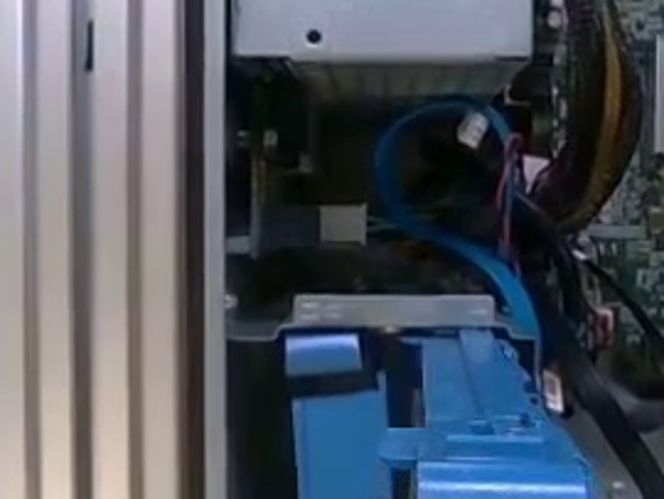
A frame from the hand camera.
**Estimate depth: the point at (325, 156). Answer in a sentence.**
Its depth is about 11.3 inches.

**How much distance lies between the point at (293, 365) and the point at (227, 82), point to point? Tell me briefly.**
Estimated: 2.5 inches.

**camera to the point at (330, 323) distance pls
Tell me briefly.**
Depth: 8.4 inches.

